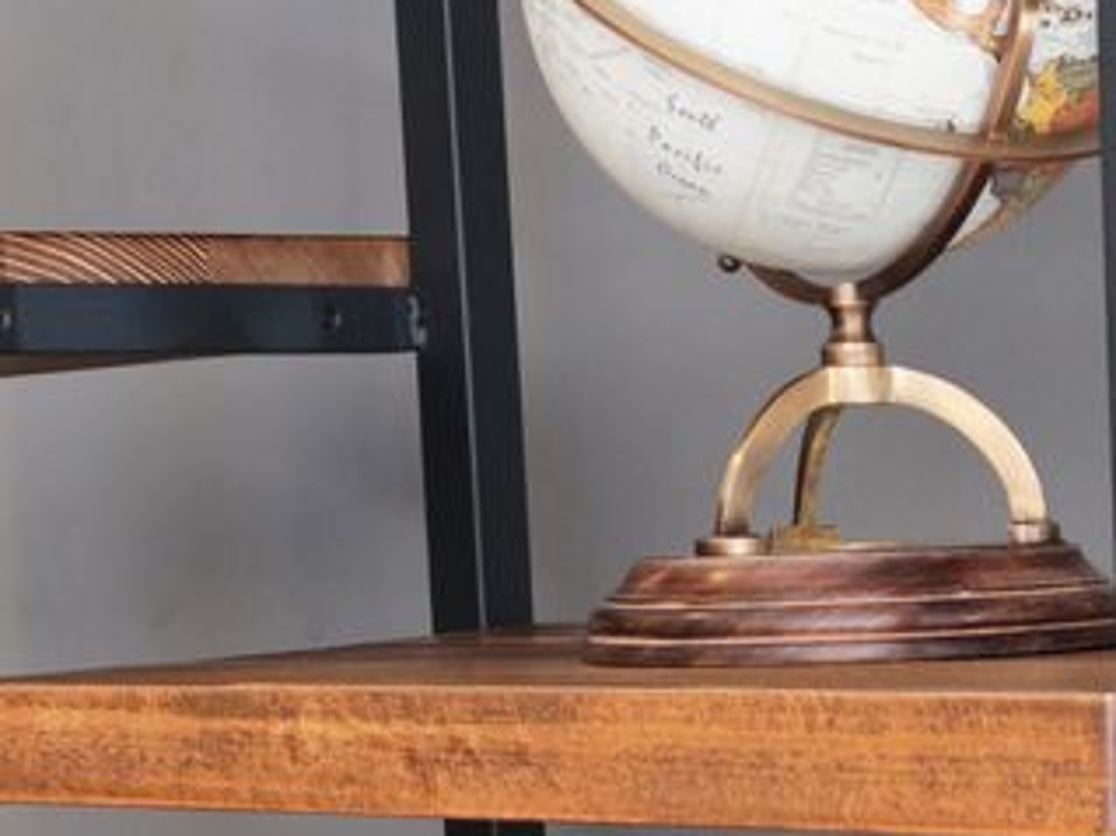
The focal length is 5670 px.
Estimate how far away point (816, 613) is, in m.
1.786
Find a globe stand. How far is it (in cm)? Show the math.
Location: (855, 575)
Edge pixels: (627, 571), (1058, 529)
Apparent span = sqrt((1058 - 627)**2 + (571 - 529)**2) = 433 px
Actual span ~ 13.8 cm
Distance = focal length * actual span / apparent span = 5670 * 13.8 / 433 = 180.7 cm
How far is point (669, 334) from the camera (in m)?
2.392
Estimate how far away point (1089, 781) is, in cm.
164.2
